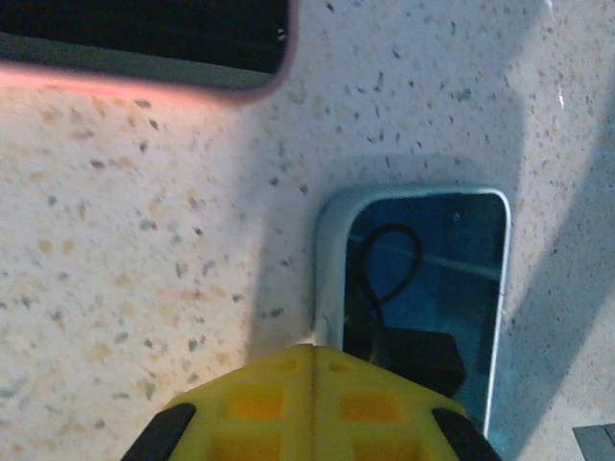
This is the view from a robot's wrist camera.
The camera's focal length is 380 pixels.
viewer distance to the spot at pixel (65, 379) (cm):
6.9
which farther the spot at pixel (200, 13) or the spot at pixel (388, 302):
spot at pixel (388, 302)
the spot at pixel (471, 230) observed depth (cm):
12.7
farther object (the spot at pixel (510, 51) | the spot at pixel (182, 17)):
spot at pixel (510, 51)
